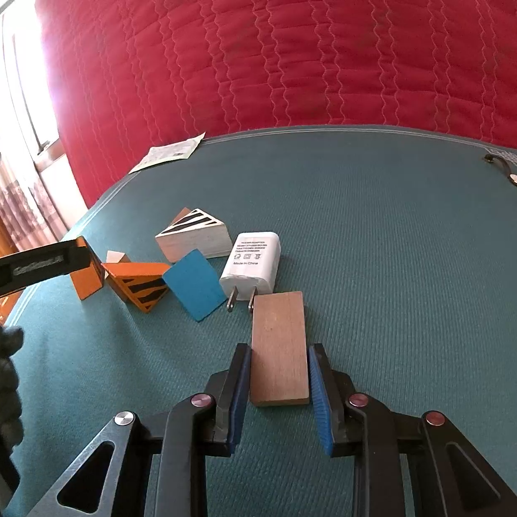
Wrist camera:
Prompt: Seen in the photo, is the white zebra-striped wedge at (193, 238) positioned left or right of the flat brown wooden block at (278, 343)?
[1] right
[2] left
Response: 2

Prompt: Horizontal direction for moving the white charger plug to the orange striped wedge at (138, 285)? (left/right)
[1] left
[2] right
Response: 1

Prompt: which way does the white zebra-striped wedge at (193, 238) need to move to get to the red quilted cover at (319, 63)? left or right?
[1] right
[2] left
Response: 1

